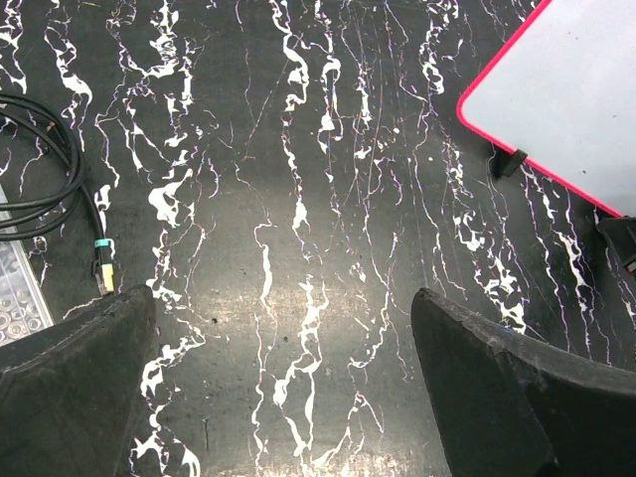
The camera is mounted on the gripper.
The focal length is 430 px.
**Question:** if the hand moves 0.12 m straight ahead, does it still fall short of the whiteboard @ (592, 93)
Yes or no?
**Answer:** Yes

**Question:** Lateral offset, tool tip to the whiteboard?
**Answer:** Right 0.297 m

